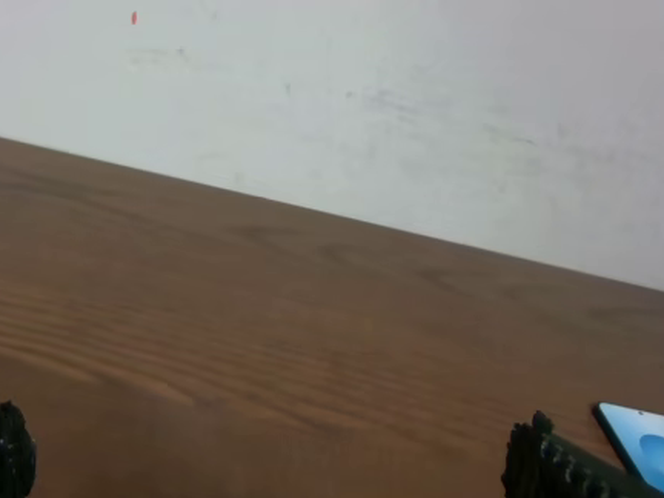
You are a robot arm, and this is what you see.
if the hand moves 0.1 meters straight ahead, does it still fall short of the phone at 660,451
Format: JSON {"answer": true}
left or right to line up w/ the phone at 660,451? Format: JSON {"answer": "right"}
